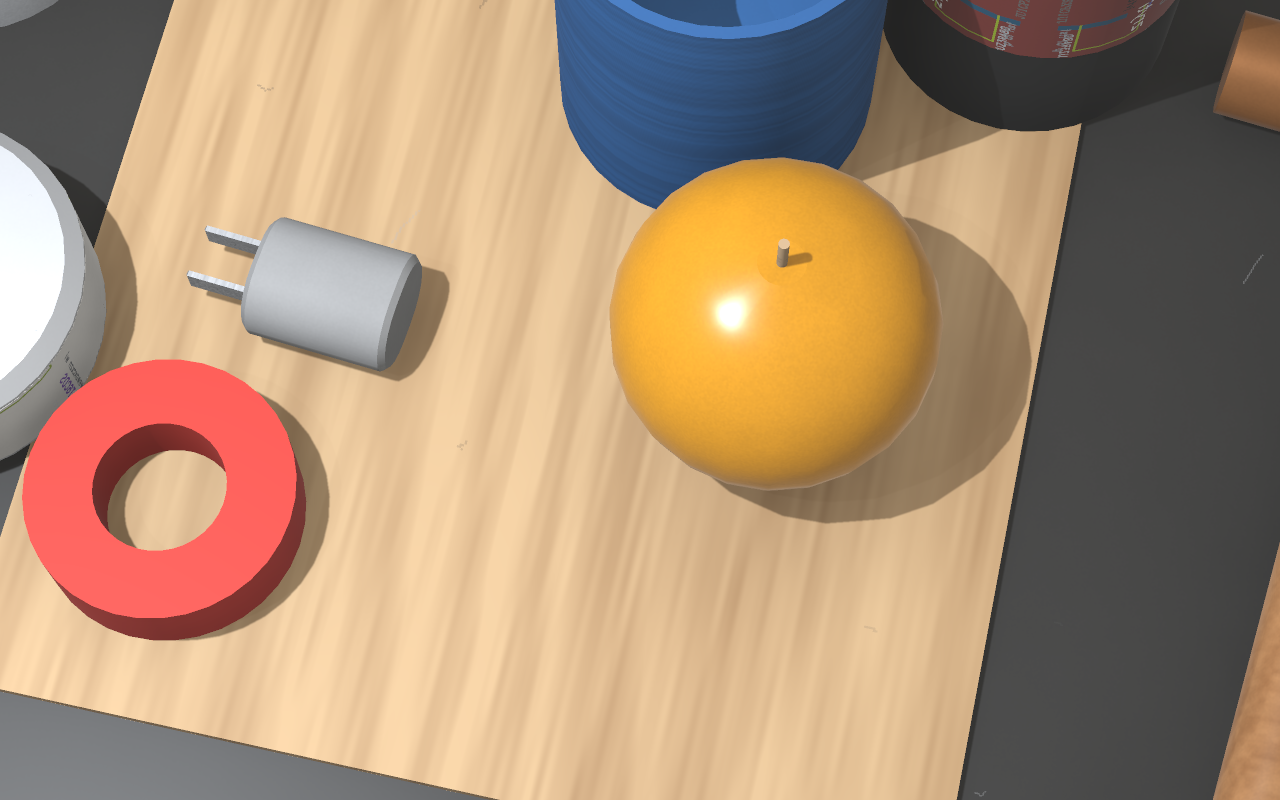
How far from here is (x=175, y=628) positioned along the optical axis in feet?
2.077

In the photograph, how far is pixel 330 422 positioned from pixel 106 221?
3.17 inches

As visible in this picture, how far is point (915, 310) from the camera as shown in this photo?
23.91 inches

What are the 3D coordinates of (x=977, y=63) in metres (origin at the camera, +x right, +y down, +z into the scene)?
(0.084, -0.083, 0.663)

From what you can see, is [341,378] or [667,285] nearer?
[667,285]

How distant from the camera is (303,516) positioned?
64.9cm

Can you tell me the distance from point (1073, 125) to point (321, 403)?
0.205 meters

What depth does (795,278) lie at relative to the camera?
596 mm

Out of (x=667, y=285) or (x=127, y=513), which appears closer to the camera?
(x=667, y=285)

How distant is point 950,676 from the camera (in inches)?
25.11

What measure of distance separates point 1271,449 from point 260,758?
25.8 centimetres

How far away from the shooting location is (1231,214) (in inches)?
26.90

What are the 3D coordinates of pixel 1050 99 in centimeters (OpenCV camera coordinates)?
(10.3, -7.5, 67.2)

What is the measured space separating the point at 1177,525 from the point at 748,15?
0.564 feet

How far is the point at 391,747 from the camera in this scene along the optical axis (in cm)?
63.2

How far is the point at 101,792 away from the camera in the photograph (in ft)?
2.072

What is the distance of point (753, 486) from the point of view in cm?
62.6

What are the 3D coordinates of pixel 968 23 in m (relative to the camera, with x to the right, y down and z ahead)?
(0.079, -0.091, 0.648)

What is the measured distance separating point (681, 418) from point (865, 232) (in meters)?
0.059

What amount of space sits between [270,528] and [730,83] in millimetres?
150
